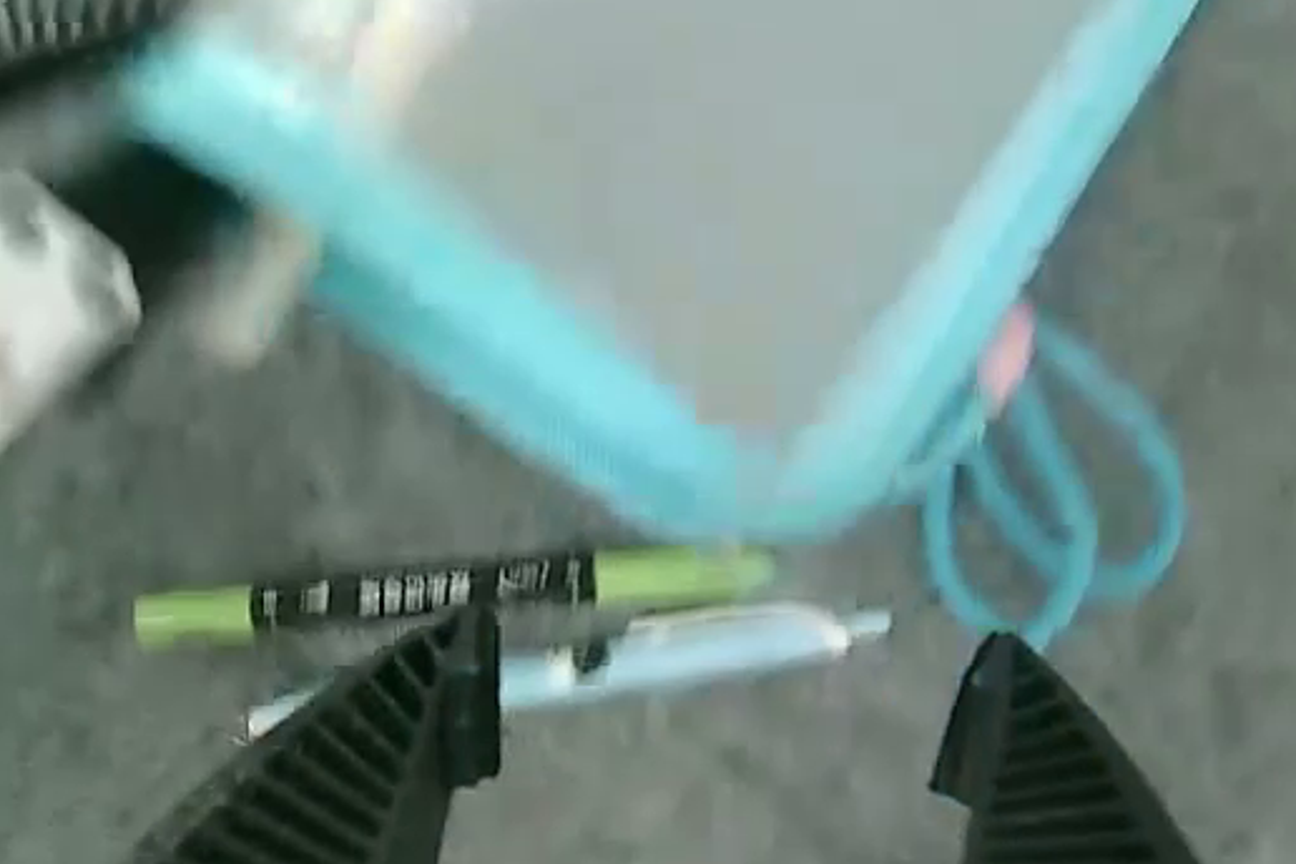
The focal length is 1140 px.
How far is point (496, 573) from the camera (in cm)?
26.0
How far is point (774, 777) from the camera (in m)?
0.273
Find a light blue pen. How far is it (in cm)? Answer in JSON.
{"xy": [679, 651], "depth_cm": 26.6}
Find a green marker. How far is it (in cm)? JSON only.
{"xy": [629, 576], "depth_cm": 25.9}
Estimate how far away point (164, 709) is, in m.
0.264
